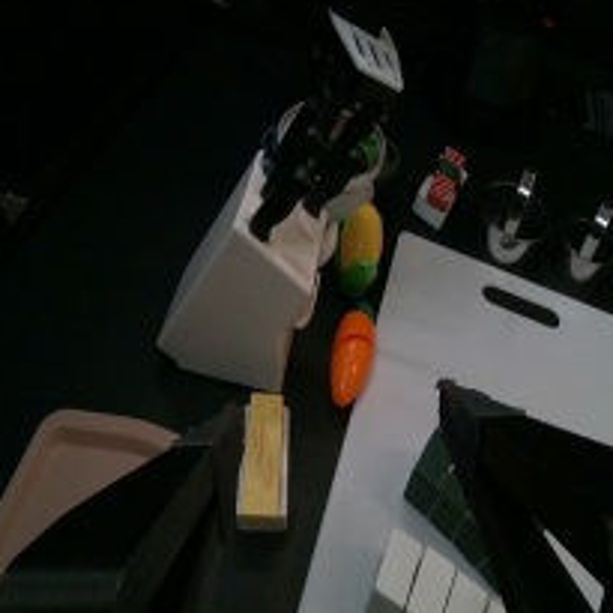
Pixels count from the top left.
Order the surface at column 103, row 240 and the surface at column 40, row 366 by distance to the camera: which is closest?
The surface at column 40, row 366.

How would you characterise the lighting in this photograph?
Dim, with dark surroundings

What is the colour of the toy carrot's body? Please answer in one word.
Orange

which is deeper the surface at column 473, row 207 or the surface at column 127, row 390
The surface at column 473, row 207.

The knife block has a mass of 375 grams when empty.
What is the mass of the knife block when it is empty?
The empty knife block has a mass of 375 grams.

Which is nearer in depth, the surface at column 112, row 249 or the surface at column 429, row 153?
The surface at column 112, row 249.

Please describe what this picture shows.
The picture shows a dark surface holding a knife block, toy vegetables, a yellow-topped block, a pale tray and a cutting board with green and white blocks, with dark gripper fingers in the foreground.

